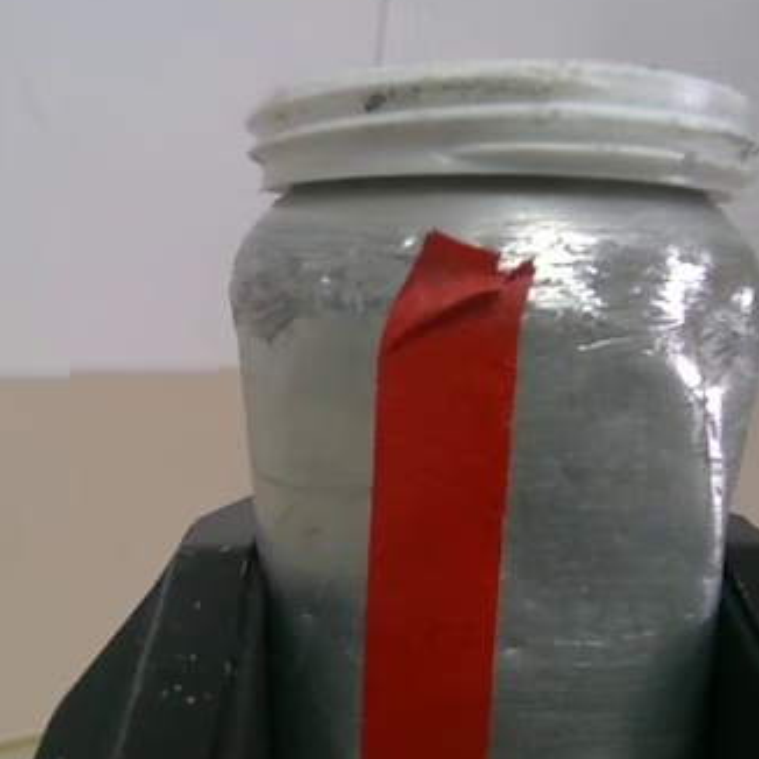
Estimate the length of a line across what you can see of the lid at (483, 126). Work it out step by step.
Physical size ≈ 3.7 cm
Edge pixels: (250, 123), (748, 130)
Apparent size = √((748 - 250)² + (130 - 123)²) = 498 px
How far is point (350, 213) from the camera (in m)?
0.065
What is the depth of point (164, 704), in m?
0.061
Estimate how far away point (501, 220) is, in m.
0.062
